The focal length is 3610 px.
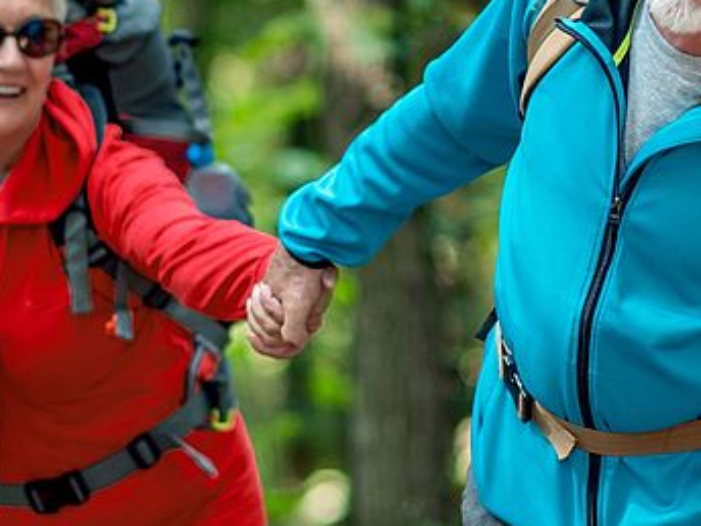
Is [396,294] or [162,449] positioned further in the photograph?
[396,294]

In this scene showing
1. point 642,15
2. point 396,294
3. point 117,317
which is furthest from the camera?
point 396,294

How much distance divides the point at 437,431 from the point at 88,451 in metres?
10.0

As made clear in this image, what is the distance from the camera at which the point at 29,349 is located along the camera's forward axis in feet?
25.8

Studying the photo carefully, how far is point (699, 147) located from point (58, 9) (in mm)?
2325

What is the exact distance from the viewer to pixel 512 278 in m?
6.54

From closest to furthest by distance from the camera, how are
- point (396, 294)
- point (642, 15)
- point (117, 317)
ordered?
point (642, 15) < point (117, 317) < point (396, 294)

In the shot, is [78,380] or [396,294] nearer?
[78,380]

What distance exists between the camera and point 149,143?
8.57 m

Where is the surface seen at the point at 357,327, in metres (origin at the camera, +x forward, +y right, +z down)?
(17.93, 0.04, 0.32)

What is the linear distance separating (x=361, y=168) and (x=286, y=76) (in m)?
24.9

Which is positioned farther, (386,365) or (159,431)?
(386,365)

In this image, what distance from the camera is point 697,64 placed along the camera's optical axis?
20.3 ft

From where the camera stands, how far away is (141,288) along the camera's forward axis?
7.91 metres

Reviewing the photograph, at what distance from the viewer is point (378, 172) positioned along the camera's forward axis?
23.3 feet

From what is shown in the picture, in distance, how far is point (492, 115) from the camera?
701cm

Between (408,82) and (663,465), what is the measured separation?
1139 centimetres

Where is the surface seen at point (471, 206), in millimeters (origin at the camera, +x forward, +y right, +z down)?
(20901, 701, -324)

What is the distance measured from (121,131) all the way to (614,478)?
2200 millimetres

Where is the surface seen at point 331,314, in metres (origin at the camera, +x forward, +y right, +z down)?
(20.65, -0.11, 0.30)

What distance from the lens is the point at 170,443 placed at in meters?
8.22

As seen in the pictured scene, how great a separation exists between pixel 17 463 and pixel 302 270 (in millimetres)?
1287

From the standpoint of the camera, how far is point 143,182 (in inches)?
304
